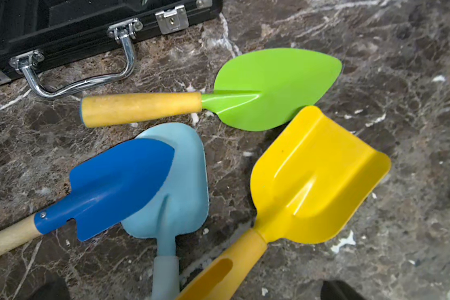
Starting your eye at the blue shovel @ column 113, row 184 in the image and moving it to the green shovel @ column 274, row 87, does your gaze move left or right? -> right
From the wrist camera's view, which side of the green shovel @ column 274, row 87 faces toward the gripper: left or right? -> left
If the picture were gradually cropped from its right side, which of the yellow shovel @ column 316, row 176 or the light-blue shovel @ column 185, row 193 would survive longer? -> the light-blue shovel
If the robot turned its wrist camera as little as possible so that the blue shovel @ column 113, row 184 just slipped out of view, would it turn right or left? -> right
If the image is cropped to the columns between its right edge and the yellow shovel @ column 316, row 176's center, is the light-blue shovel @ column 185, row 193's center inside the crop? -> no
